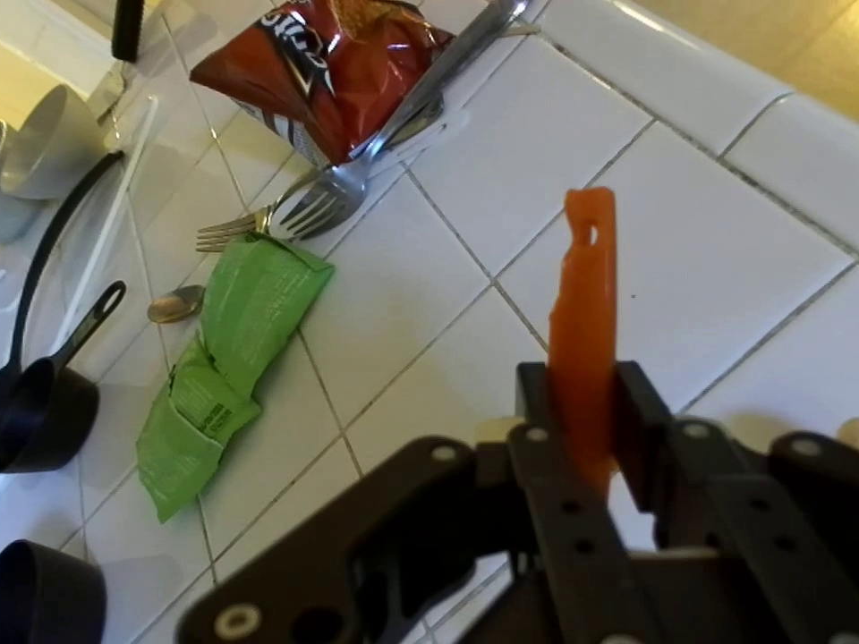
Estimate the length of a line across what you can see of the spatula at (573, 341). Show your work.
Real size ~ 1.6 cm
Endpoints: (549, 341), (616, 342)
Apparent size = sqrt((616 - 549)**2 + (342 - 341)**2) = 67 px
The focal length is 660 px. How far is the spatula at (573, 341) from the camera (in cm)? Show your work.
Distance from the camera = focal length * real size / apparent size = 660 * 1.6 / 67 = 15.8 cm
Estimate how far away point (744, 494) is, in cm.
10.1
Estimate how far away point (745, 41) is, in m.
1.486
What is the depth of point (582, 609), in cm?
7.5
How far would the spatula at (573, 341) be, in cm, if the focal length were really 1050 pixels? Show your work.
Distance from the camera = focal length * real size / apparent size = 1050 * 1.6 / 67 = 25.1 cm
